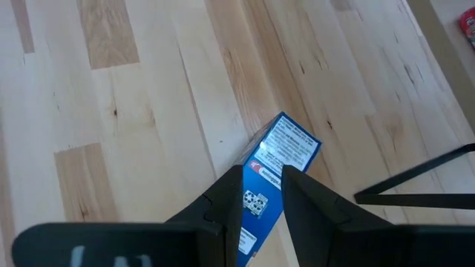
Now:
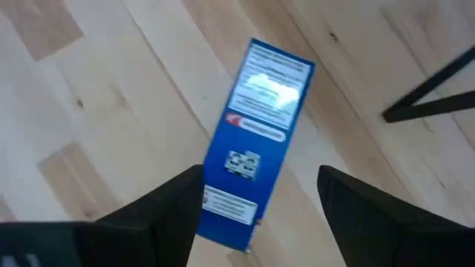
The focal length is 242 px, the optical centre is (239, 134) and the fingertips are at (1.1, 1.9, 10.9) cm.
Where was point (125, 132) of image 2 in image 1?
[145, 149]
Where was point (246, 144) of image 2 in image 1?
[259, 188]
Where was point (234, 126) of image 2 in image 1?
[254, 172]
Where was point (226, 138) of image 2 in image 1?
[246, 179]
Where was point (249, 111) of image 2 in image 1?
[268, 163]
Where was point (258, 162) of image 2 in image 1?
[265, 204]
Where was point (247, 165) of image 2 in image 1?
[256, 204]
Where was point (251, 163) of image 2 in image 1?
[259, 203]
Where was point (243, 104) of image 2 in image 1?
[265, 156]
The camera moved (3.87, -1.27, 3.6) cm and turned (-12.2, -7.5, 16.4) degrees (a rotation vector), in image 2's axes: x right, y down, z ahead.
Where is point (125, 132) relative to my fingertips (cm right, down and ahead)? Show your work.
Same point in image 1: (145, 149)
Lens distortion: small
Without the rotation = (145, 149) rotated by (12.2, 7.5, -16.4) degrees = (180, 119)
Shift in x = 180 − 125 = 55 px
Pixels from centre = 180 − 239 = -59 px
Depth = (focal length × move right − pixels from centre × move ahead) / shift = (242 × 3.87 − (-59) × 3.6) / 55 = (936.54 − (-212.4)) / 55 = 1148.94 / 55 = 20.9 cm
Right of the camera ≈ -10.0 cm
Down from the camera ≈ -0.2 cm
Offset = (right, down, depth) − fingertips = (-10.0, -0.2, 20.9) − (1.1, 1.9, 10.9) = (-11.1, -2.1, 10.0) cm
Would closing now pinch that exact spot? no
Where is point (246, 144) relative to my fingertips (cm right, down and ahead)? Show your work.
Same point in image 1: (259, 188)
Lens distortion: small
Without the rotation = (259, 188) rotated by (12.2, 7.5, -16.4) degrees = (298, 124)
Shift in x = 298 − 246 = 52 px
Pixels from centre = 298 − 239 = 59 px
Depth = (focal length × move right − pixels from centre × move ahead) / shift = (242 × 3.87 − 59 × 3.6) / 52 = (936.54 − 212.4) / 52 = 724.14 / 52 = 13.9 cm
Right of the camera = (x − centre x) × depth / focal length = (246 − 239) × 13.9 / 242 = 0.4 cm
Down from the camera = (y − centre y) × depth / focal length = (144 − 134) × 13.9 / 242 = 0.6 cm
Offset = (right, down, depth) − fingertips = (0.4, 0.6, 13.9) − (1.1, 1.9, 10.9) = (-0.7, -1.3, 3.0) cm
Would closing now pinch that exact spot? no
